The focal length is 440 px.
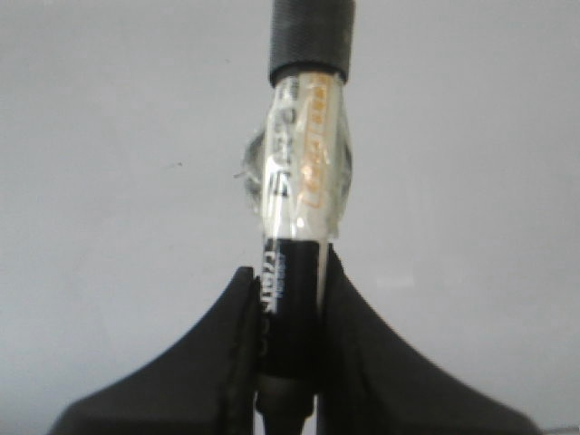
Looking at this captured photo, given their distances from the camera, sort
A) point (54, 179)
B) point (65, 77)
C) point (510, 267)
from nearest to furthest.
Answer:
point (65, 77)
point (54, 179)
point (510, 267)

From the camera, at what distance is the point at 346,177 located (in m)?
0.111

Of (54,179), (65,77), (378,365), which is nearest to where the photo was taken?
(378,365)

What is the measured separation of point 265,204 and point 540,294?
323mm

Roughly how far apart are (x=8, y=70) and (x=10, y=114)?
0.091ft

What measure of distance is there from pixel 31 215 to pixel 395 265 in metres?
0.264

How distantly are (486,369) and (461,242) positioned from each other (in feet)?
0.407

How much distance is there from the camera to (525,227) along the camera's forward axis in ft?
1.076

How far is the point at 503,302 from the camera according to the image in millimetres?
351

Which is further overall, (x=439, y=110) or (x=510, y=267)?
(x=510, y=267)

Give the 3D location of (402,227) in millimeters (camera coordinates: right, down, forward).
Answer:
(82, 22, 326)

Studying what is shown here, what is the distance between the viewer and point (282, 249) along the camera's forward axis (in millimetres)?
101

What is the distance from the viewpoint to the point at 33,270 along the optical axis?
326 millimetres

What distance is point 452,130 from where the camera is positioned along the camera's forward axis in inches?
11.85

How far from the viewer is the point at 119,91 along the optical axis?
28.4 cm

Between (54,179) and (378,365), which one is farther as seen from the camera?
(54,179)

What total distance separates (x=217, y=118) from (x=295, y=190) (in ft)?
0.666

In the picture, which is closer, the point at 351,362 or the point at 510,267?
the point at 351,362

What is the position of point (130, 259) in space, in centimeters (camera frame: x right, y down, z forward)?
(-11.7, 4.6, 32.7)

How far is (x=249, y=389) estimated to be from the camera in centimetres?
8.8

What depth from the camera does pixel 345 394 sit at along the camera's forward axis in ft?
0.246

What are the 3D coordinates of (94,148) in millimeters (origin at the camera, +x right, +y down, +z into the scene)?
(-130, -33, 296)

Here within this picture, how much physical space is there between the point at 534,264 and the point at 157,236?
11.09 inches
